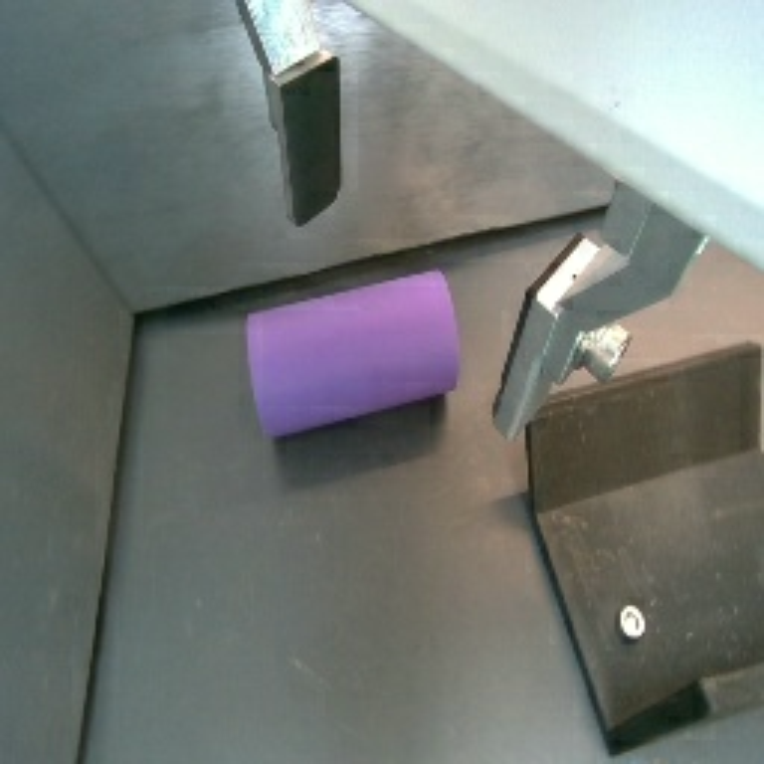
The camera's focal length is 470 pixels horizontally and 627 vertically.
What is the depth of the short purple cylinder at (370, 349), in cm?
22.1
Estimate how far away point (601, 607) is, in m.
0.20
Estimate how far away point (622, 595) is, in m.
0.20
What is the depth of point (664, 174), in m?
0.06
